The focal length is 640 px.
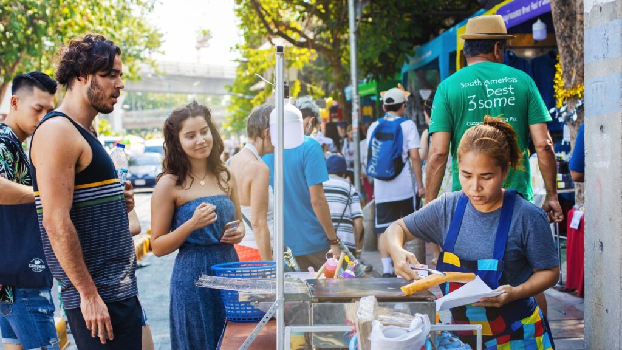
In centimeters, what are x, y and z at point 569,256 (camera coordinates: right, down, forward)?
(258, 81, 641)

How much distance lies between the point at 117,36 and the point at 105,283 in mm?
21518

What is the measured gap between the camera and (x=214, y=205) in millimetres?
3574

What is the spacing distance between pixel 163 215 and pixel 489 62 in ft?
7.22

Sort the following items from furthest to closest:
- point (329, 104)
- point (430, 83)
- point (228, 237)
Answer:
point (329, 104) → point (430, 83) → point (228, 237)

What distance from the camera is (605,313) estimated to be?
335cm

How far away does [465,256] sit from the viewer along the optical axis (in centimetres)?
280

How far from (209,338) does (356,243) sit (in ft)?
10.6

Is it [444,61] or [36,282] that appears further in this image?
[444,61]

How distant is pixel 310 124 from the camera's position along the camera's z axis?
5.96m

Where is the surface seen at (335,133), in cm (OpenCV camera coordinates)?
(56, -94, 1477)

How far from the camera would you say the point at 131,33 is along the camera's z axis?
26453mm

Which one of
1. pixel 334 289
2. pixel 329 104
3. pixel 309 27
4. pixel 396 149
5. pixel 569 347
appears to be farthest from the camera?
pixel 309 27

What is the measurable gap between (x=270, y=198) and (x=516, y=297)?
300 cm

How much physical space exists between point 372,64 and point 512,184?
901 cm

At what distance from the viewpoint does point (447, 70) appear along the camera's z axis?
9914 mm

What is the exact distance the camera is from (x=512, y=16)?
782 cm

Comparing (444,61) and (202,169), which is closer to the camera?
(202,169)

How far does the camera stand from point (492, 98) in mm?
3979

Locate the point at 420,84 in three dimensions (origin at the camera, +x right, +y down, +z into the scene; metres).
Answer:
(2.04, -1.69, 11.95)

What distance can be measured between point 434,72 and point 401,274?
31.7 ft

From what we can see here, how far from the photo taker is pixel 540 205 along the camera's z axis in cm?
663

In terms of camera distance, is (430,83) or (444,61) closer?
(444,61)
